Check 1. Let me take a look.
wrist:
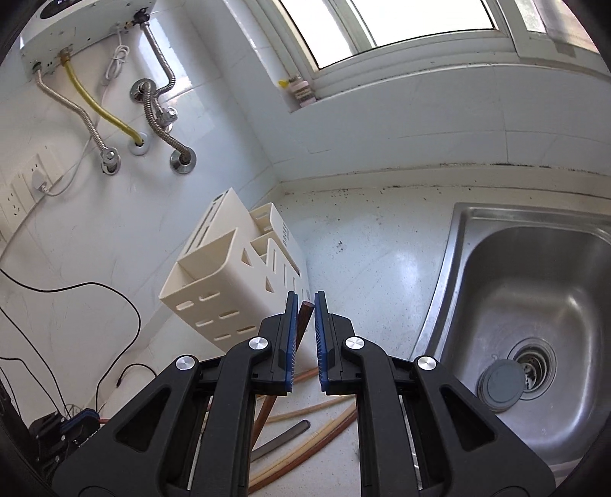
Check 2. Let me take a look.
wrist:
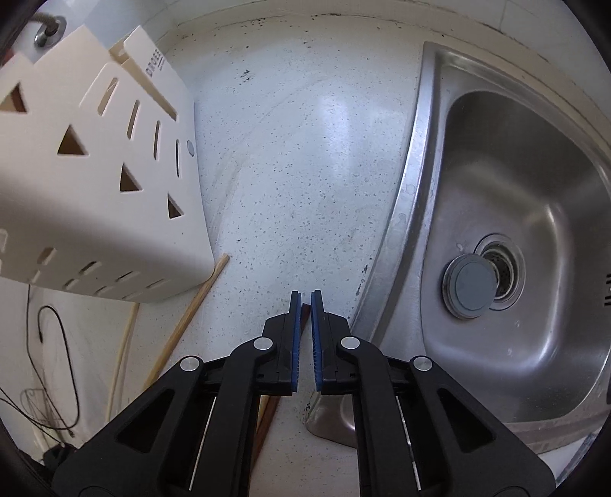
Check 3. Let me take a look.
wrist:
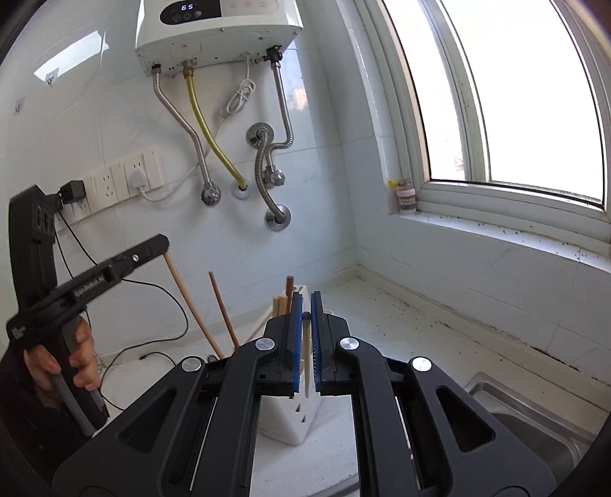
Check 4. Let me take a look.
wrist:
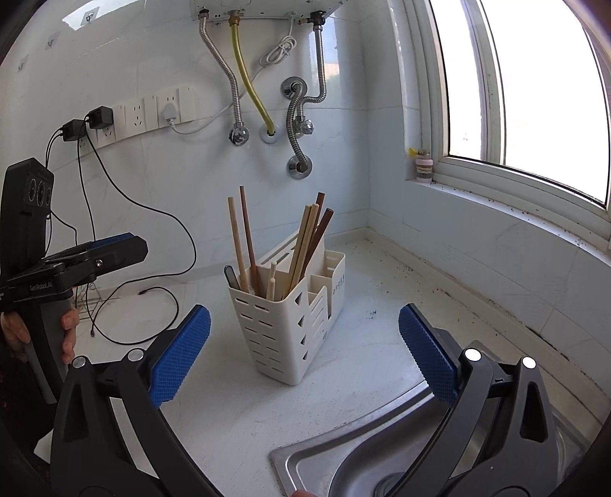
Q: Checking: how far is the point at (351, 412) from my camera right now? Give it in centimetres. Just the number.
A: 25.1
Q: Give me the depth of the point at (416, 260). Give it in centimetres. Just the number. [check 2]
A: 13.3
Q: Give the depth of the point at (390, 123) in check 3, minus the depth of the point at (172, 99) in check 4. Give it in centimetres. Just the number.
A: 8.6
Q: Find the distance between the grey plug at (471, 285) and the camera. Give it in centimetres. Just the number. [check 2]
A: 23.4
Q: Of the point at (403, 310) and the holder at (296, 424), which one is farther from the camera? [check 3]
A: point at (403, 310)
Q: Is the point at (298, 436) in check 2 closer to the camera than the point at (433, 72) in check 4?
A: yes
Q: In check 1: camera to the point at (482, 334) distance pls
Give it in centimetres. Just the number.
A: 24.7
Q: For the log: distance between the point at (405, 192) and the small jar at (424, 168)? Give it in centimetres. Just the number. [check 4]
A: 8.2
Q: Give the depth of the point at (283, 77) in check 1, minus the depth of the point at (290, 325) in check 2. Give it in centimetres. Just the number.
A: 36.6
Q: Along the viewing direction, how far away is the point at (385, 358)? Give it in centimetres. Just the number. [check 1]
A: 6.8
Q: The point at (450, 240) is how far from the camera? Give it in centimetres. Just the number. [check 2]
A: 27.1
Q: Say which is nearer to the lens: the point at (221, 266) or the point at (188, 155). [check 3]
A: point at (188, 155)
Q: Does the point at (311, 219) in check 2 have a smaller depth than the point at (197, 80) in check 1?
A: yes
